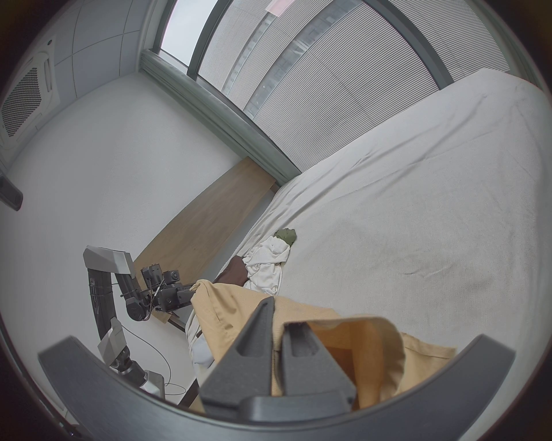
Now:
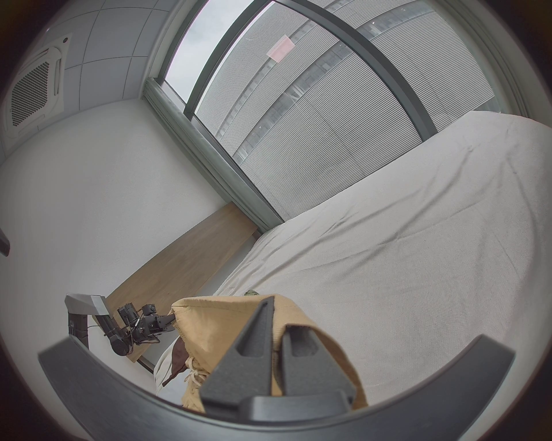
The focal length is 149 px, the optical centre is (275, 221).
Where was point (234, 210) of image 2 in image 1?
[251, 164]
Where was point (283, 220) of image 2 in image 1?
[301, 171]
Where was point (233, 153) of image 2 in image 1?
[243, 109]
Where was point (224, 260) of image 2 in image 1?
[246, 212]
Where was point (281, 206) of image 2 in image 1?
[297, 159]
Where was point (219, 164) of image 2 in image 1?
[232, 119]
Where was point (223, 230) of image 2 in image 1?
[242, 184]
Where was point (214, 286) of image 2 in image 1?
[239, 237]
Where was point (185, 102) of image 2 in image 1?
[186, 65]
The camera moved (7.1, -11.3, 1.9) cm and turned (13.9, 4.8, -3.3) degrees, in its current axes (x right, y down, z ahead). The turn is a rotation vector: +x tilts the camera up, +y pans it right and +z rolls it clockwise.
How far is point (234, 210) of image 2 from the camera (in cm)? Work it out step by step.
In image 1: (251, 164)
Lens distortion: small
With the camera's turn undone = (251, 164) rotated by (-13.9, -4.8, 3.3) degrees = (242, 201)
Shift in y = 201 - 210 = -9 px, too small to triangulate
Depth ≈ 146.1 cm
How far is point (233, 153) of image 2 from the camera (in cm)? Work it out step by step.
In image 1: (243, 109)
Lens distortion: too large to triangulate
Depth ≈ 137.6 cm
